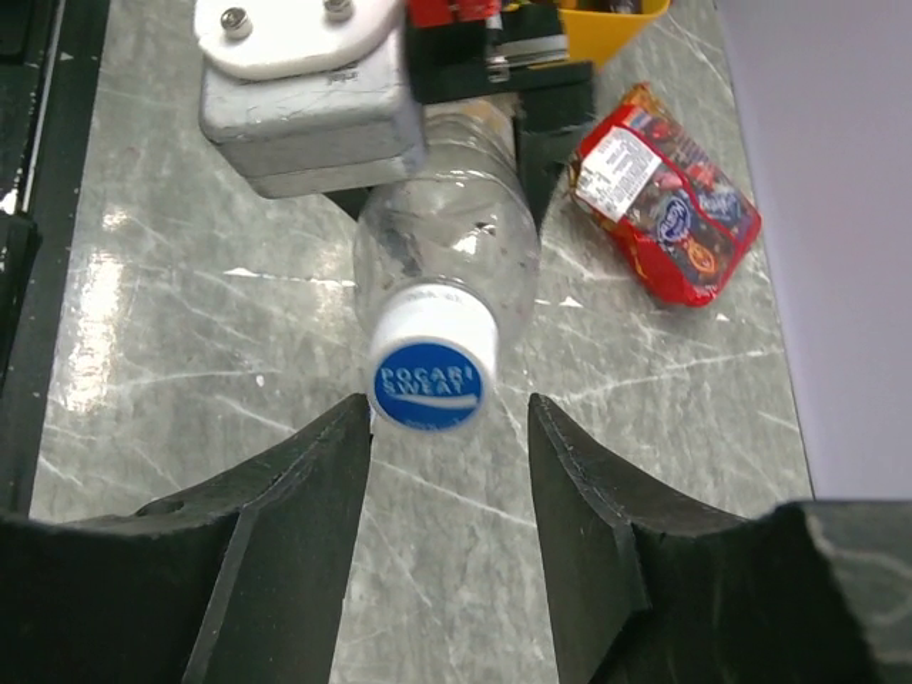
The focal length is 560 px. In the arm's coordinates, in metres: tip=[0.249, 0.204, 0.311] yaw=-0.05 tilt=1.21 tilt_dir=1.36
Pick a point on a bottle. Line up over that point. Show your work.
Bottle: at (448, 248)
Going straight down, the gripper lands at: (446, 408)
Gap right in the picture ≈ -0.009 m
Gap up in the picture ≈ 0.036 m
Picture right, in the arm's axes = (cos(yaw), sin(yaw)) = (cos(-0.05), sin(-0.05)) = (0.999, -0.050)
Picture up, in the arm's axes = (-sin(yaw), cos(yaw)) = (0.050, 0.999)
Move = gap right · picture right + gap up · picture up = -0.009 · (0.999, -0.050) + 0.036 · (0.050, 0.999) = (-0.007, 0.036) m
Target = tip + move = (0.249, 0.204) + (-0.007, 0.036) = (0.242, 0.240) m
Distance to move = √((-0.007)² + 0.036²) = 0.037 m
Lined up already (within 0.02 m)? 0.037 ≥ 0.02, so no
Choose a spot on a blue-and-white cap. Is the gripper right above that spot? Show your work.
Blue-and-white cap: at (432, 356)
Going straight down, the gripper lands at: (446, 408)
Gap right in the picture ≈ -0.015 m
Gap up in the picture ≈ 0.004 m
Picture right, in the arm's axes = (cos(yaw), sin(yaw)) = (cos(-0.05), sin(-0.05)) = (0.999, -0.050)
Picture up, in the arm's axes = (-sin(yaw), cos(yaw)) = (0.050, 0.999)
Move = gap right · picture right + gap up · picture up = -0.015 · (0.999, -0.050) + 0.004 · (0.050, 0.999) = (-0.015, 0.005) m
Target = tip + move = (0.249, 0.204) + (-0.015, 0.005) = (0.234, 0.209) m
Distance to move = √((-0.015)² + 0.005²) = 0.016 m
Lined up (within 0.02 m)? 0.016 < 0.02, so yes
